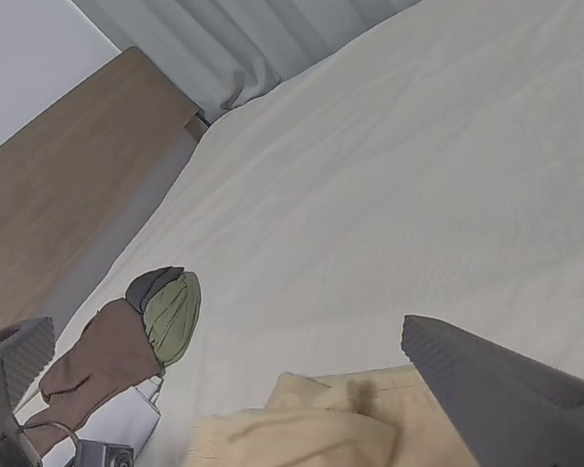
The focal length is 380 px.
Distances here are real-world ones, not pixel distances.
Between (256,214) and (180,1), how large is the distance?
3.056 feet

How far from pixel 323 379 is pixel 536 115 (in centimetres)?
37.3

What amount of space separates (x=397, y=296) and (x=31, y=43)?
55.27 inches

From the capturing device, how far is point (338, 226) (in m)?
0.533

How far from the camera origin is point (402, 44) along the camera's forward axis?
81.1 cm

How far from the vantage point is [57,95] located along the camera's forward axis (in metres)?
1.087

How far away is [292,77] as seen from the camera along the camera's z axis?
126.0 centimetres

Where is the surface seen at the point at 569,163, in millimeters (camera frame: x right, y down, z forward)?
(278, -53, 338)

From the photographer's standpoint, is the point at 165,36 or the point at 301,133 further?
the point at 165,36

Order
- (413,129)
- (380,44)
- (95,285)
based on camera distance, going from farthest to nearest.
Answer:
(95,285) → (380,44) → (413,129)

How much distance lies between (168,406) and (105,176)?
86.7 cm

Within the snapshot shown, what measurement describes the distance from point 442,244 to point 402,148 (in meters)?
0.205

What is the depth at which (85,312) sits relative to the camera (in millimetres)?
890

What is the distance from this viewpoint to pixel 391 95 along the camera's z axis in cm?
68.4

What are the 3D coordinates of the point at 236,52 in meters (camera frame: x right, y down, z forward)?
(-0.191, -0.648, 1.255)

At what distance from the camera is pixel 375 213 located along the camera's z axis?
0.499 m

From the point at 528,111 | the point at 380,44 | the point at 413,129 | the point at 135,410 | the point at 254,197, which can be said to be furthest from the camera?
the point at 380,44

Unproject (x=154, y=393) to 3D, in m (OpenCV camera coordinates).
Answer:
(-0.187, 0.238, 0.524)

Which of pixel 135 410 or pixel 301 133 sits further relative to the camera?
pixel 301 133

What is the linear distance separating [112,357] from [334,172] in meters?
0.473

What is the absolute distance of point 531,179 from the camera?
1.185ft

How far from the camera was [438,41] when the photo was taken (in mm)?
695

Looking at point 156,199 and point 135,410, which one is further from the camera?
point 156,199
